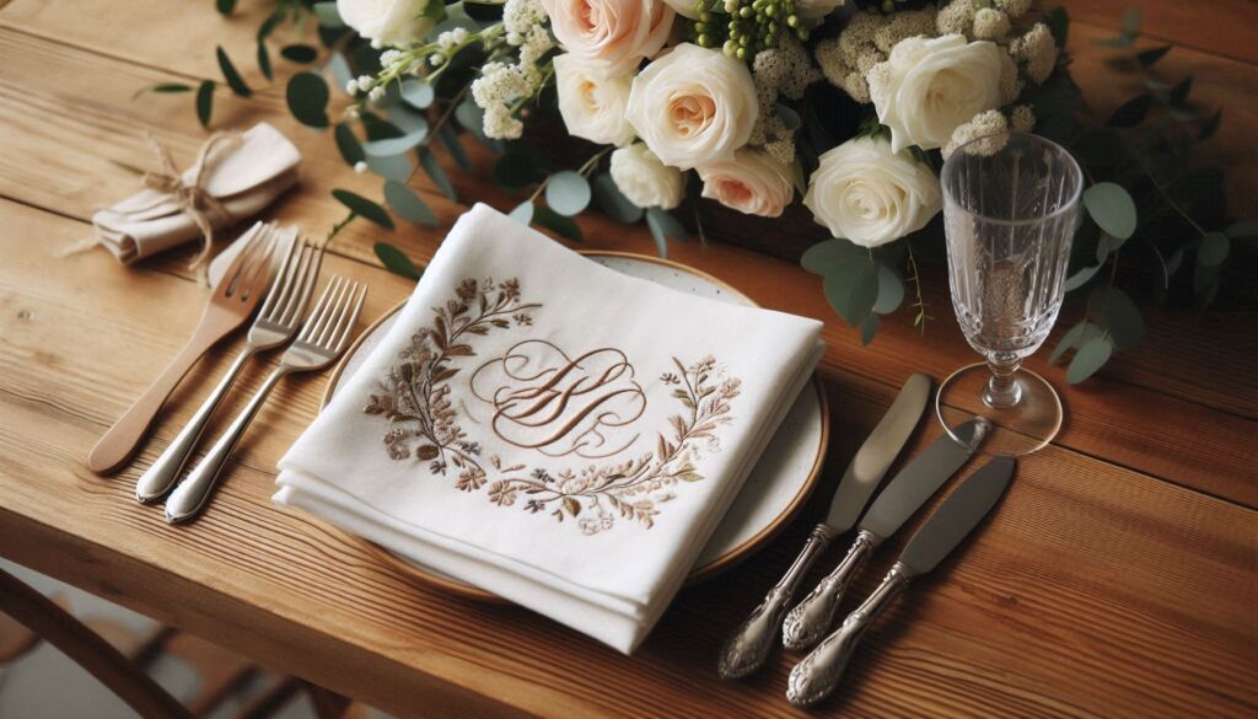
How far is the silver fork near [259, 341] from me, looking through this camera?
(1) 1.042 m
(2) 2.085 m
(1)
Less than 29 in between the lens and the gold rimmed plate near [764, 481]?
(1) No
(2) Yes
(1)
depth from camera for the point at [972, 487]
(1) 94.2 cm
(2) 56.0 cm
(1)
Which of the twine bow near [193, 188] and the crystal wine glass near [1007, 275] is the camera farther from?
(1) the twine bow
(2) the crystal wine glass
(1)
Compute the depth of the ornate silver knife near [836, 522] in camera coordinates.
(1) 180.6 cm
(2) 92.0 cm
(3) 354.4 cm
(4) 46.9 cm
(2)
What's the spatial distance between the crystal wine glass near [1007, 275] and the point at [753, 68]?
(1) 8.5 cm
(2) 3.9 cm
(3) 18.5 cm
(3)
